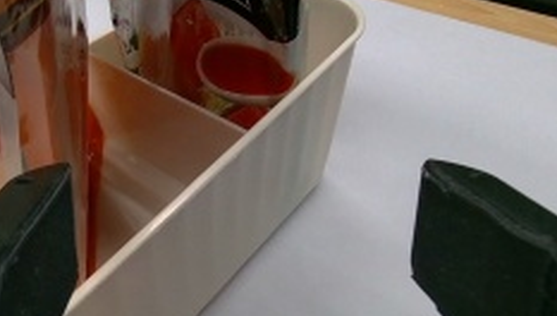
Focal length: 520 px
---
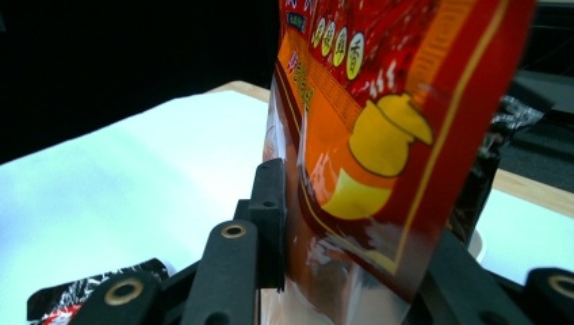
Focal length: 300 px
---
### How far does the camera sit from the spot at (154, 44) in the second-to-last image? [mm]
Approximately 239 millimeters.

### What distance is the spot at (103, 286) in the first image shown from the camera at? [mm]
The camera is 129 millimeters from the spot at (103, 286) in the first image shown.

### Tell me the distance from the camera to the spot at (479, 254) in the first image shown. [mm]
The depth is 84 millimeters.

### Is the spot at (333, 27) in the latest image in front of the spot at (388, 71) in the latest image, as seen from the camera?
no

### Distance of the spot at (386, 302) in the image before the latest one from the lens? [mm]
Maybe 230 millimeters.

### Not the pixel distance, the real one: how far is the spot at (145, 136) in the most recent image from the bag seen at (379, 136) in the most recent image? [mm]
Approximately 541 millimeters.

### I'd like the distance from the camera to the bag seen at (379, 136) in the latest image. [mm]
47 millimeters from the camera.

